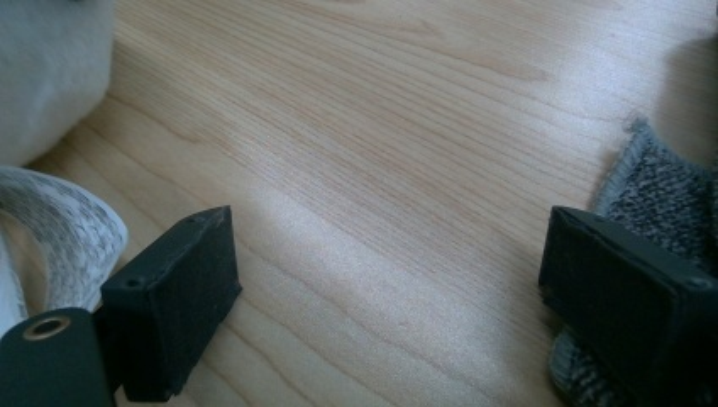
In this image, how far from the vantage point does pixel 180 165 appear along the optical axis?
118 mm

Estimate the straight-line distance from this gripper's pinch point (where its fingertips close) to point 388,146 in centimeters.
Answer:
2.9

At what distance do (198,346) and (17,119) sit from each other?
8.4cm

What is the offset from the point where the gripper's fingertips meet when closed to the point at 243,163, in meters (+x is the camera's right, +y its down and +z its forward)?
(-0.046, -0.021, 0.006)

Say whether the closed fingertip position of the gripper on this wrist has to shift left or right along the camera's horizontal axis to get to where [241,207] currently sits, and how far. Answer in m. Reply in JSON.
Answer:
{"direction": "left", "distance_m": 0.044}

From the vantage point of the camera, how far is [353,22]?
5.97 inches

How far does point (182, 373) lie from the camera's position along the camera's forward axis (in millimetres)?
64

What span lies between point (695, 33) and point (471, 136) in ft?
0.36

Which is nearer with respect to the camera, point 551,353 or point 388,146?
point 551,353

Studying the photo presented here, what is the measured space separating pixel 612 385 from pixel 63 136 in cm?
17.0

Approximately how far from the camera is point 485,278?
0.327 ft

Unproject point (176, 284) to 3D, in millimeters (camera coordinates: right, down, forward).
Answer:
(-31, 14, 63)

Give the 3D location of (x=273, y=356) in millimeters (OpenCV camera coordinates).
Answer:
(-21, 38, 91)

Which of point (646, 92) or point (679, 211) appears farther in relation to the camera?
point (646, 92)

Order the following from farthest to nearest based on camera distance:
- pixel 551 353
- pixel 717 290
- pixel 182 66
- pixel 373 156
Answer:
pixel 182 66 > pixel 373 156 > pixel 551 353 > pixel 717 290

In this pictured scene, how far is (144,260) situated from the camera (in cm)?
6.3

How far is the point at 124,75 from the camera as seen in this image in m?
0.14

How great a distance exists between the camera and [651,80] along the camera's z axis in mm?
135

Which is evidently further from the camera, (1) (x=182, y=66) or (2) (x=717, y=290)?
(1) (x=182, y=66)

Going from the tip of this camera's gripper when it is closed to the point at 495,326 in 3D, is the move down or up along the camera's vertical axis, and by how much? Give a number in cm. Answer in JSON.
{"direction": "down", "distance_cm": 2.3}

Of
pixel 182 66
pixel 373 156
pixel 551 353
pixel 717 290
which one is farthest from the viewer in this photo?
pixel 182 66

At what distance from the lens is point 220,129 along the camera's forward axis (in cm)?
12.5

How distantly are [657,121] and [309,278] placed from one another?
130 millimetres

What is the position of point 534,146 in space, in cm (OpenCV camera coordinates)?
(5.8, -1.9, 12.1)

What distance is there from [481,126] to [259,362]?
0.10m

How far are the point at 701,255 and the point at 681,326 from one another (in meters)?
0.06

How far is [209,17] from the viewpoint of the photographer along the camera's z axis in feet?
0.50
